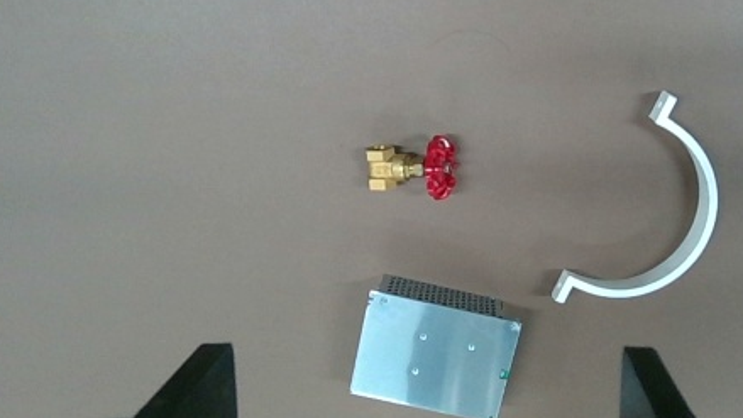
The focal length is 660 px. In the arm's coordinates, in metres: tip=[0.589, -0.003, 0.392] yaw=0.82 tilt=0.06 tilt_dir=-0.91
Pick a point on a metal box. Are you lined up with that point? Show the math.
Metal box: pixel (434, 351)
Going straight down, the gripper lands at: (461, 138)
Gap right in the image ≈ -0.026 m
Gap up in the image ≈ -0.176 m
Image right, in the arm's axes = (cos(yaw), sin(yaw)) = (cos(0.82), sin(0.82)) = (0.682, 0.731)
Image up, in the arm's axes = (-sin(yaw), cos(yaw)) = (-0.731, 0.682)
Move = gap right * image right + gap up * image up = -0.026 * (0.682, 0.731) + (-0.176) * (-0.731, 0.682) = (0.111, -0.139) m
New position = tip + move = (0.589, -0.003) + (0.111, -0.139) = (0.700, -0.142) m
Length of the move = sqrt(0.111^2 + (-0.139)^2) = 0.178 m
Lined up (within 0.02 m)? 0.178 >= 0.02, so no
